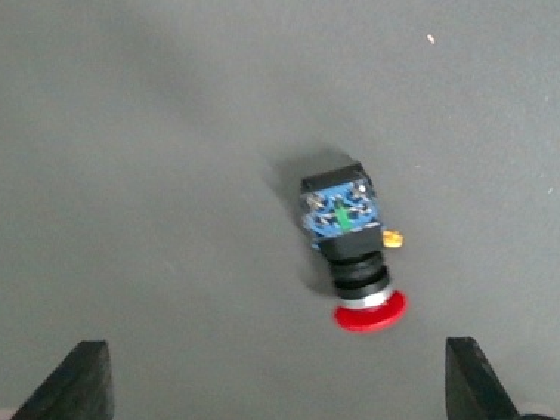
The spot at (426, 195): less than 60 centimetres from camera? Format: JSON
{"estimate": true}
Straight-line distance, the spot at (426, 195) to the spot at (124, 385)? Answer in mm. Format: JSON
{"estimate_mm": 199}
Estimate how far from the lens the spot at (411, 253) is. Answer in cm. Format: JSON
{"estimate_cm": 30.4}
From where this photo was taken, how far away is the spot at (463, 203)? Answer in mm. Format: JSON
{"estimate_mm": 294}
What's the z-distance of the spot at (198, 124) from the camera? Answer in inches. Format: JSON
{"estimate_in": 11.3}
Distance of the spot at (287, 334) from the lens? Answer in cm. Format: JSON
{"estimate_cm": 32.4}
